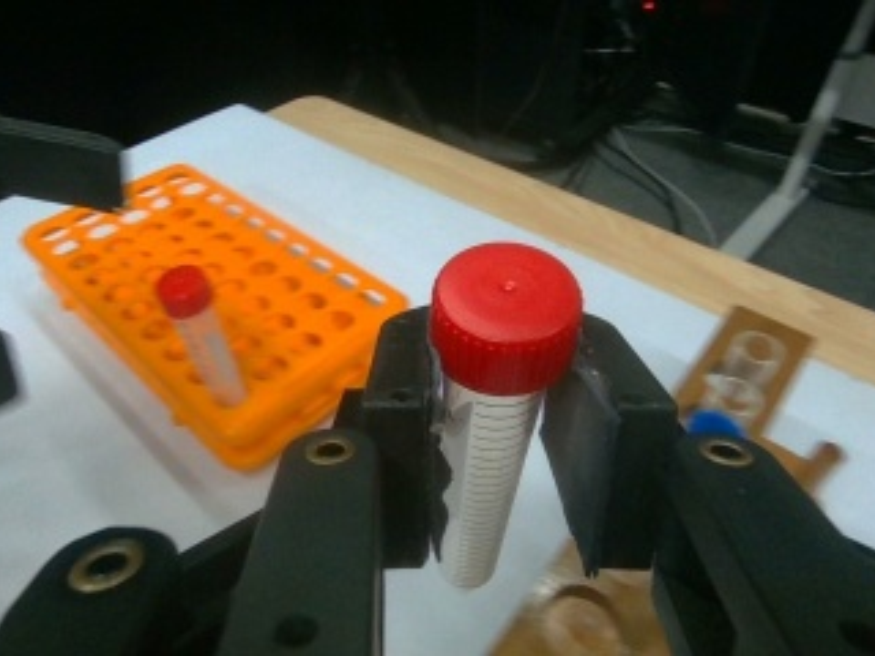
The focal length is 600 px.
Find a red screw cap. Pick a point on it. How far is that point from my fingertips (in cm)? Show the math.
Where the fingertips would meet: at (480, 362), depth: about 11.2 cm
Red screw cap: at (504, 296), depth: about 7.1 cm
Ahead = object depth - fingertip depth = 7.1 - 11.2 = -4.1 cm
Right of the fingertips: about 0.0 cm
Down from the fingertips: about -1.0 cm
Distance = sqrt(ahead^2 + right^2 + down^2) = sqrt((-4.1)^2 + 0.0^2 + (-1.0)^2) = 4.2 cm
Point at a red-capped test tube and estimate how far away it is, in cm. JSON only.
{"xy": [181, 282], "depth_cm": 22.8}
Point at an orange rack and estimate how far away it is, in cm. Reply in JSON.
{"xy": [304, 307], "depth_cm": 33.3}
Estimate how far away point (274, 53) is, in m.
1.395
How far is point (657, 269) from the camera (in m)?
0.450
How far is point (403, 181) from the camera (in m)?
0.508
